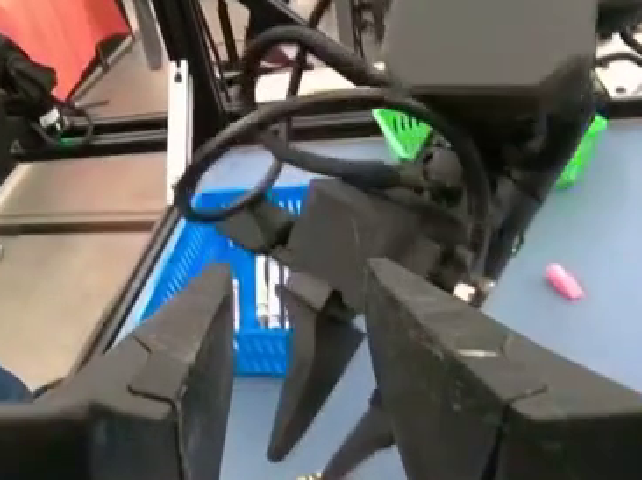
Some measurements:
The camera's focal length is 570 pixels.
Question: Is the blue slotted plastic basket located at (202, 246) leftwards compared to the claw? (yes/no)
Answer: yes

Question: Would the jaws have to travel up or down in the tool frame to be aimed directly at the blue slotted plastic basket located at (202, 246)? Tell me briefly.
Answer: It's down.

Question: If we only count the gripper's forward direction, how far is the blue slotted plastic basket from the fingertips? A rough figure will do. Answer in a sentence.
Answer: The approach depth from the fingertips to the blue slotted plastic basket is about 33 cm.

